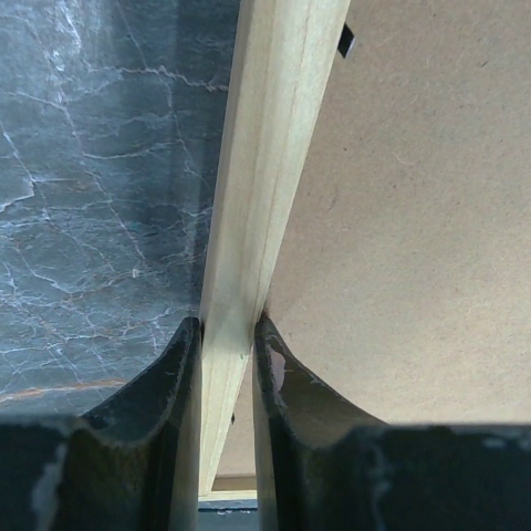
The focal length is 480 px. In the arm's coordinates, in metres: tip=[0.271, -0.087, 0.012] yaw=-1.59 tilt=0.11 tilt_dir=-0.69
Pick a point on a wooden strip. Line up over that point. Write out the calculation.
Wooden strip: pixel (287, 28)
Spot straight below the gripper: (228, 326)
Error right in the picture ≈ 0.011 m
Error up in the picture ≈ 0.089 m
Picture right, in the arm's axes = (cos(yaw), sin(yaw)) = (cos(-1.59), sin(-1.59)) = (-0.019, -1.000)
Picture up, in the arm's axes = (-sin(yaw), cos(yaw)) = (1.000, -0.019)
Move = error right · picture right + error up · picture up = 0.011 · (-0.019, -1.000) + 0.089 · (1.000, -0.019) = (0.089, -0.013) m
Goal = tip + move = (0.271, -0.087) + (0.089, -0.013) = (0.360, -0.100) m
Length of the move = √(0.089² + (-0.013)²) = 0.090 m
Lined up already (within 0.02 m)? 0.090 ≥ 0.02, so no
